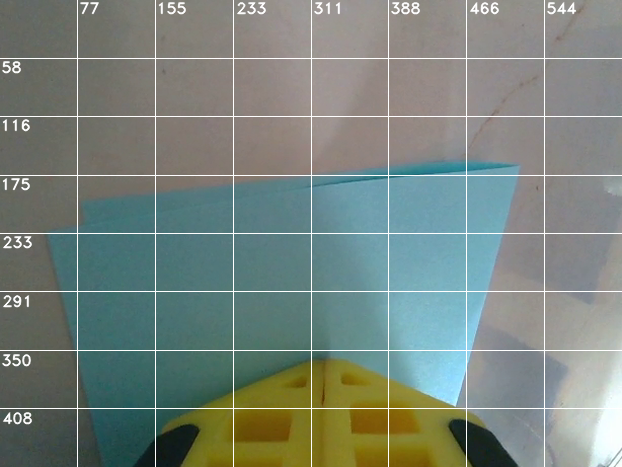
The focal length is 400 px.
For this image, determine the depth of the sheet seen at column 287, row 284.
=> ~7.8 centimetres
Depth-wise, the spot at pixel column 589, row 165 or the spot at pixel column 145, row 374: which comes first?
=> The spot at pixel column 145, row 374
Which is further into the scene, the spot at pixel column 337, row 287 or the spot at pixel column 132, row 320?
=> The spot at pixel column 337, row 287
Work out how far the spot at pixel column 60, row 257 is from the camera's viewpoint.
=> ~5.3 centimetres
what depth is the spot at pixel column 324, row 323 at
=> ~8.8 centimetres
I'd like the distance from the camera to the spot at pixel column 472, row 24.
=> ~8.5 centimetres
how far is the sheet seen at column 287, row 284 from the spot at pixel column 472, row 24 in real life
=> ~6.8 centimetres
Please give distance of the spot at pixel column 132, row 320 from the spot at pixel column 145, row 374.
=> ~1.1 centimetres
